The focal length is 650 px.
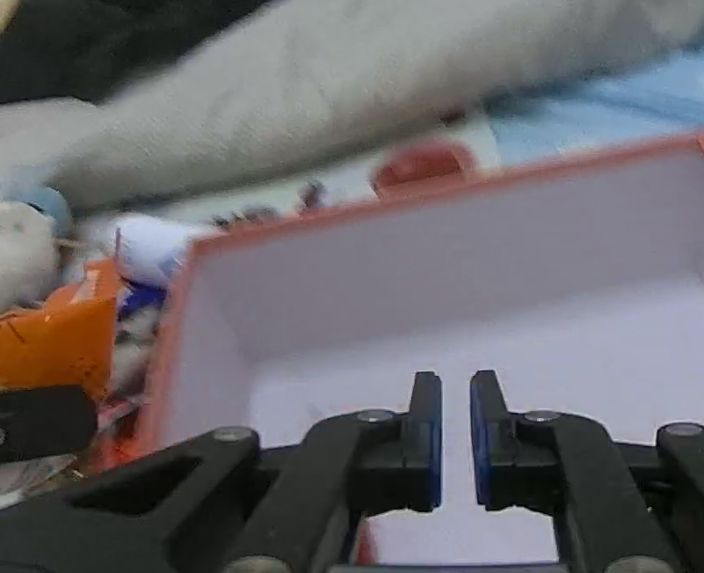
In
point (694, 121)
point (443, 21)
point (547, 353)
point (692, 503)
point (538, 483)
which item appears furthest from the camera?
point (443, 21)

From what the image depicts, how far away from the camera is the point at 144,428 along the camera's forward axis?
0.987 feet

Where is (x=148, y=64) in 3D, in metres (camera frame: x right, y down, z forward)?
(-0.247, -0.255, 0.716)

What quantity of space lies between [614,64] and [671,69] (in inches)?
2.60

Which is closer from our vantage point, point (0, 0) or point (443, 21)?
point (443, 21)

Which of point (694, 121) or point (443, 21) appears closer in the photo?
point (694, 121)

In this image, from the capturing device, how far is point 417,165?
0.59m

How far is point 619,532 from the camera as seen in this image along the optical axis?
0.06 meters

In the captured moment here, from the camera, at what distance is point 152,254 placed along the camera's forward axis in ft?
1.68

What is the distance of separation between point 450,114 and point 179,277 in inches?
14.33

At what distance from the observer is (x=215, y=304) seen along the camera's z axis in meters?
0.42

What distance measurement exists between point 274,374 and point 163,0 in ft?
1.90

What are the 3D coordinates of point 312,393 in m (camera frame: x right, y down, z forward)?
(-0.027, 0.071, 0.435)

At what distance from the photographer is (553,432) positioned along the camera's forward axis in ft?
0.31

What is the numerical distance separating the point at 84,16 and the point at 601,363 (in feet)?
2.40

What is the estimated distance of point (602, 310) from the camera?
420mm

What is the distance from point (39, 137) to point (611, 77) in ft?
2.09

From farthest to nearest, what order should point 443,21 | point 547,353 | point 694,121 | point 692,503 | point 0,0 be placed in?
1. point 0,0
2. point 443,21
3. point 694,121
4. point 547,353
5. point 692,503

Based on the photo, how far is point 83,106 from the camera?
2.327ft

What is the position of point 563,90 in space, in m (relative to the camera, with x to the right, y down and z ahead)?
(0.213, -0.199, 0.615)

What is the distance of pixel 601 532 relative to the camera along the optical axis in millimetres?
63

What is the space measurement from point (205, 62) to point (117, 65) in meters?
0.11

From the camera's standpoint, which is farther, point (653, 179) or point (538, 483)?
point (653, 179)
